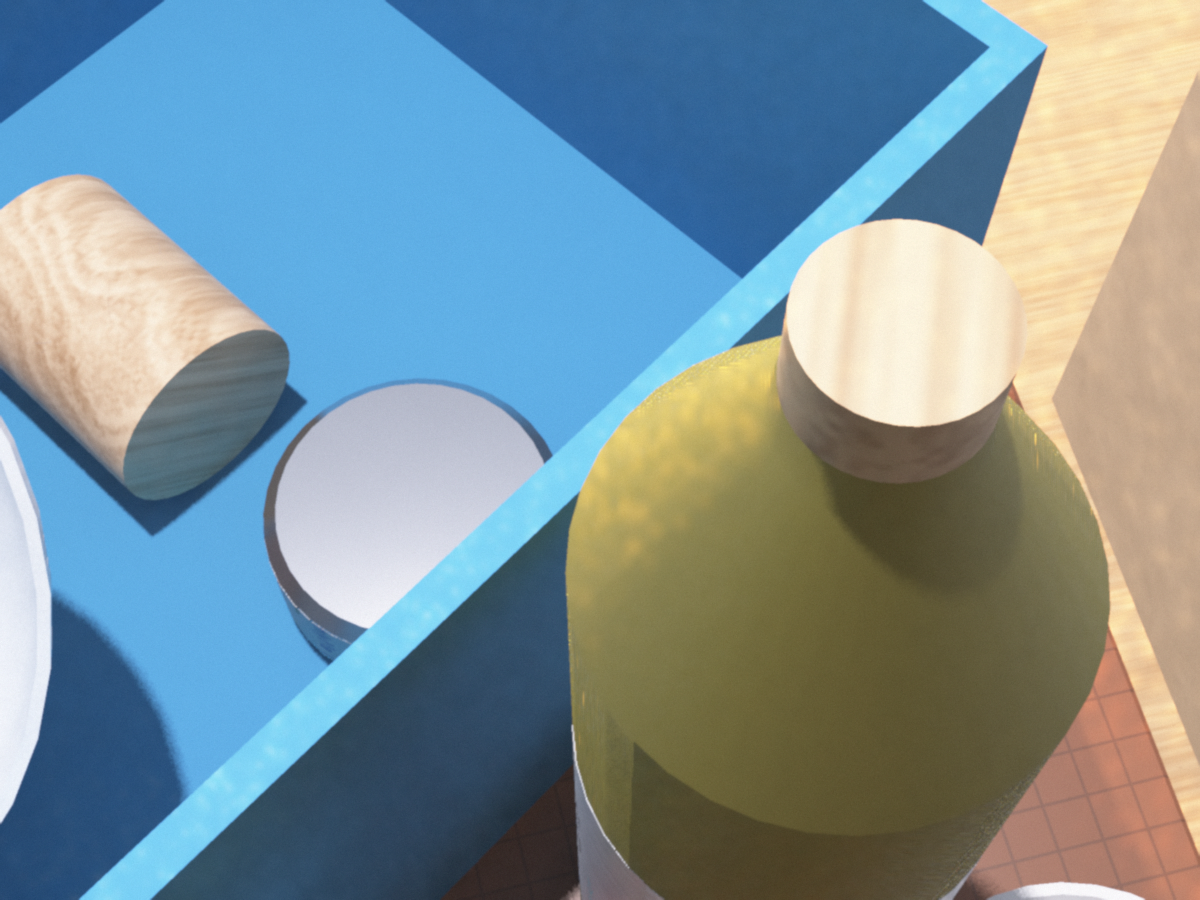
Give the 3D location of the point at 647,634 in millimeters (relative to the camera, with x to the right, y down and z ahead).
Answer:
(7, 28, 284)

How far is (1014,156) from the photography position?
1554mm

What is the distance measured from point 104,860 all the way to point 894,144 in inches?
11.30

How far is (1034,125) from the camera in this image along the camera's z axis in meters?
1.568

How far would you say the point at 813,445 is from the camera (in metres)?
0.243

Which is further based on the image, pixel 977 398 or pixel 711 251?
pixel 711 251

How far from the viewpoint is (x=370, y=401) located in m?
0.540

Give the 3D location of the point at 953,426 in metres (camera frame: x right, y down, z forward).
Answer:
(0.043, -0.003, 0.230)

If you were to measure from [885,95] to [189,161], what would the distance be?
0.254 meters

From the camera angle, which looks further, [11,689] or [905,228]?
[11,689]

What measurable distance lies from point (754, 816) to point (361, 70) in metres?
0.410

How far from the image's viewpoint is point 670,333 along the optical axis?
0.591m

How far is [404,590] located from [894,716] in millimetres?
260

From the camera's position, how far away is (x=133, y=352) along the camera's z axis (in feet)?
1.699

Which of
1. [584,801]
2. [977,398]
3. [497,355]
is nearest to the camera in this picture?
[977,398]

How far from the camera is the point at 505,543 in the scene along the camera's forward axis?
1.232 feet

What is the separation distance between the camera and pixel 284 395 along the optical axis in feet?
1.906

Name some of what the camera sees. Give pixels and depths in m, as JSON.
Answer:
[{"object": "can", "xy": [387, 497], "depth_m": 0.526}, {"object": "cylinder", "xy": [130, 338], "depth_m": 0.519}]
